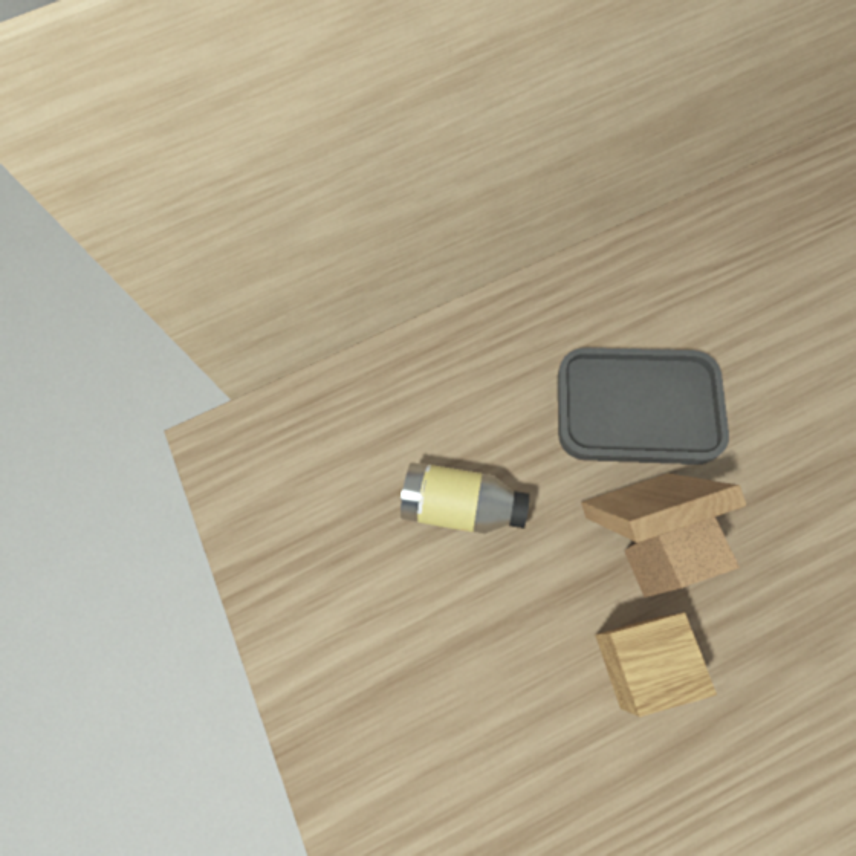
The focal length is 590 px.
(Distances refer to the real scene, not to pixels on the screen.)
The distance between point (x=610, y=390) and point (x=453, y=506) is 191 mm.
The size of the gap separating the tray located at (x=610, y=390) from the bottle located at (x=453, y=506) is 58 mm.
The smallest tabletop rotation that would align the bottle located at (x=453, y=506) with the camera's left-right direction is 11°.
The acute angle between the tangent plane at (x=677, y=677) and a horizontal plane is 0°.
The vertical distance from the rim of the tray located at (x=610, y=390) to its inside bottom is 11 mm.
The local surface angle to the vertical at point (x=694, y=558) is 90°.
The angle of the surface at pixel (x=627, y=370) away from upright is 90°.
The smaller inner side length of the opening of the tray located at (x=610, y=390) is 93 mm.
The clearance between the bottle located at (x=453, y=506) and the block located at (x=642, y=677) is 99 mm.
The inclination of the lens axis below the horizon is 70°.
